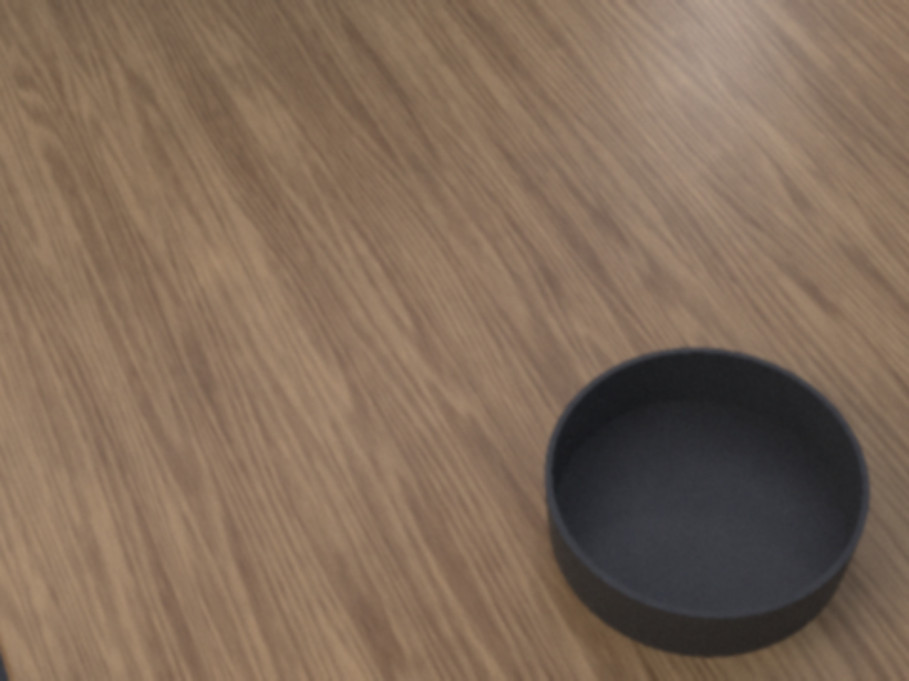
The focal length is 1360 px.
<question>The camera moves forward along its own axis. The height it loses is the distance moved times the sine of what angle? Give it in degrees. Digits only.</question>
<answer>50</answer>
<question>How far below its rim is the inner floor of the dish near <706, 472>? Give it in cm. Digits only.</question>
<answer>2.5</answer>
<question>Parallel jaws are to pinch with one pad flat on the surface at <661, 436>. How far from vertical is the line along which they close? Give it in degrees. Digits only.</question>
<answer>0</answer>
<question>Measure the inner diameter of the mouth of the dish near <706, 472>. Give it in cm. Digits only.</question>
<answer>9.9</answer>
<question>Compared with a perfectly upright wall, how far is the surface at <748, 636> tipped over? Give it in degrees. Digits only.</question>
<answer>3</answer>
